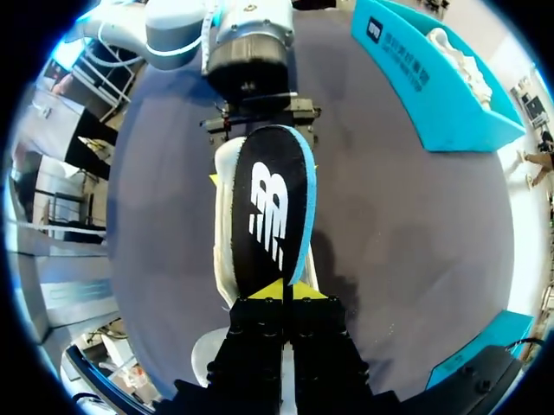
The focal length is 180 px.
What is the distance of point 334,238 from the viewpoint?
0.217 m

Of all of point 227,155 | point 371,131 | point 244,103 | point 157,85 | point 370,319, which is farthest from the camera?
point 157,85

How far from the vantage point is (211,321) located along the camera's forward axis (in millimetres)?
213

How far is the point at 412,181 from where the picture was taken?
8.59 inches

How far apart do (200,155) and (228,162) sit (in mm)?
162

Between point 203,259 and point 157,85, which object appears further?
point 157,85

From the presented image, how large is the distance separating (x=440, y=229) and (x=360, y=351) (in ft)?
0.710

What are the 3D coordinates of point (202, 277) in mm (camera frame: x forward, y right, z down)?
(222, -120, 90)

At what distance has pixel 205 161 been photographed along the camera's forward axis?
24.4 centimetres

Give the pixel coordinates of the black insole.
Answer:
[267,207]

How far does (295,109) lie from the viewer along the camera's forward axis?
15.9cm

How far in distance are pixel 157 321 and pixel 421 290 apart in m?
0.436

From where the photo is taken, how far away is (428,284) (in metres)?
0.196

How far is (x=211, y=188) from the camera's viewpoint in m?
0.237

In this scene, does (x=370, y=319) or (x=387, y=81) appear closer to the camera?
(x=370, y=319)

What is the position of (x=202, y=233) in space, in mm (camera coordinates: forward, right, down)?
(230, -119, 28)

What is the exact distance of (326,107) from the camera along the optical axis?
9.52 inches

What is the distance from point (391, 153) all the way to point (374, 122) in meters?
0.056
